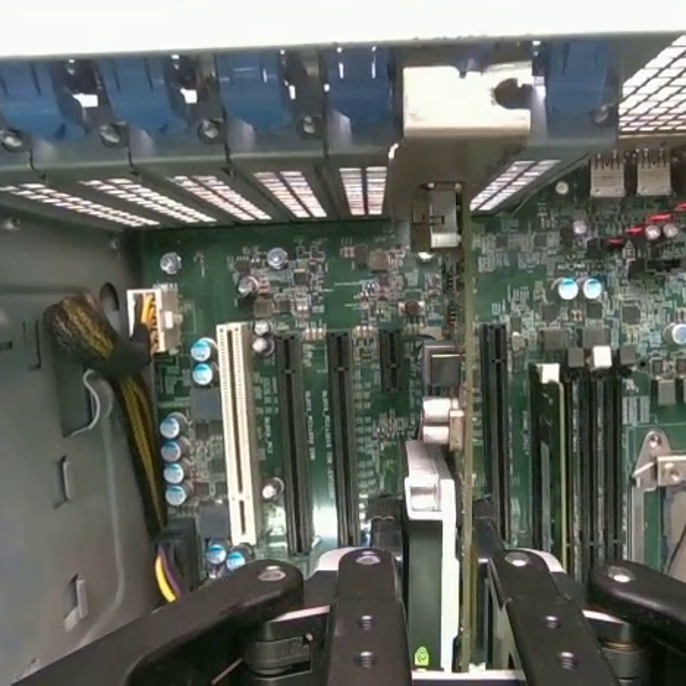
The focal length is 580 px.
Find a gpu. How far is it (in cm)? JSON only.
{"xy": [431, 546], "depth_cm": 12.7}
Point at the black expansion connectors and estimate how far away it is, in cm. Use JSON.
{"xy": [343, 437], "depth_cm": 23.2}
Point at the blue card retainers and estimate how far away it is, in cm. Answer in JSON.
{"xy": [273, 93], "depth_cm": 10.8}
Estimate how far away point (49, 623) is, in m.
0.164
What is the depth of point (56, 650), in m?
0.167
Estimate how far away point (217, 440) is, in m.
0.232
